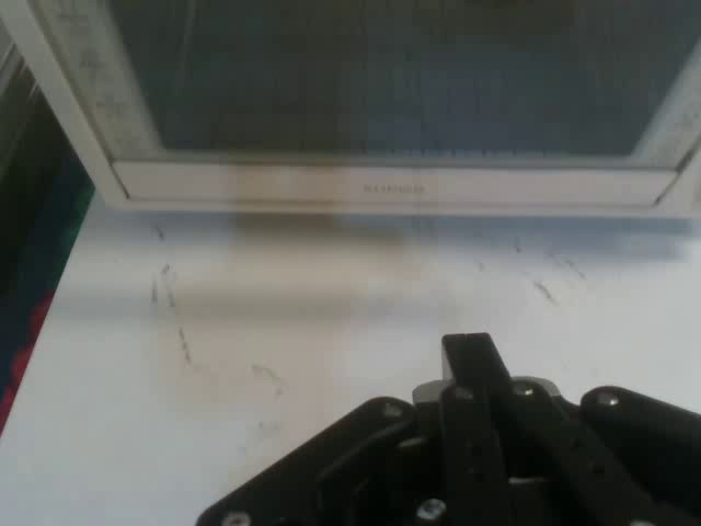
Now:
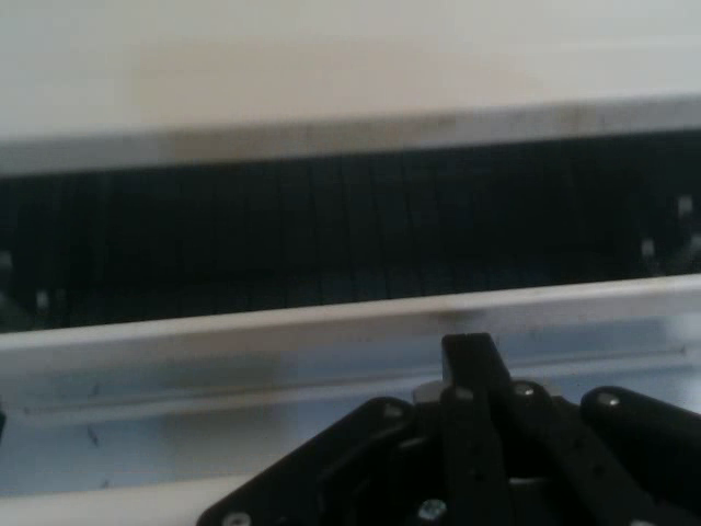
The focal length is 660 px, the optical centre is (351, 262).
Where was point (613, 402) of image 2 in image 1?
on the gripper
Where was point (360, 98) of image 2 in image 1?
out of view
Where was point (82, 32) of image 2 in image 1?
out of view
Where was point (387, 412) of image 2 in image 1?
on the gripper
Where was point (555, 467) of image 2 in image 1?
on the gripper
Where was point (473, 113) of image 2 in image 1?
out of view
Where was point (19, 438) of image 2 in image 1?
[102, 224]
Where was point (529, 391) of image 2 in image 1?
on the gripper
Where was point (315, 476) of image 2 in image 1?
on the gripper
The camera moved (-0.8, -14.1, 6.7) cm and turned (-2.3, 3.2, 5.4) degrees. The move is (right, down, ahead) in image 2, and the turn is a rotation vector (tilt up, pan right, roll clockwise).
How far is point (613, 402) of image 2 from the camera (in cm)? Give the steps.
In image 1: it moves with the camera, so can't triangulate
Depth by eye ≈ 13.5 cm
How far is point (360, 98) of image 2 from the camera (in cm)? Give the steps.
In image 1: out of view, so can't triangulate
Depth by eye ≈ 19.3 cm
